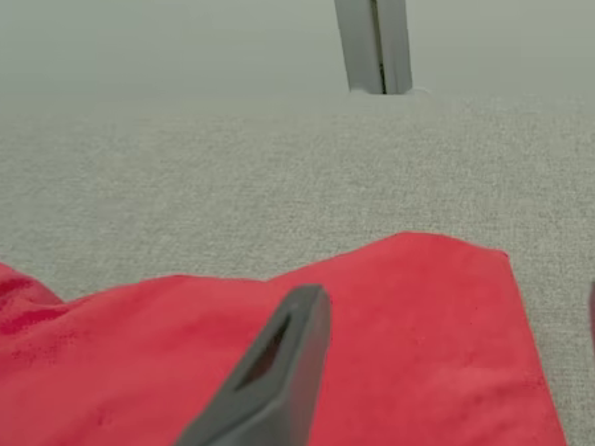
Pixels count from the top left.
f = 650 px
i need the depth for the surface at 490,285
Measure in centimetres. 22.0 cm, roughly.
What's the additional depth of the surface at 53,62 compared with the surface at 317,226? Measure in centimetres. By about 55.7 cm.
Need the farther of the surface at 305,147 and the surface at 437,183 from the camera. The surface at 305,147, I'd say.
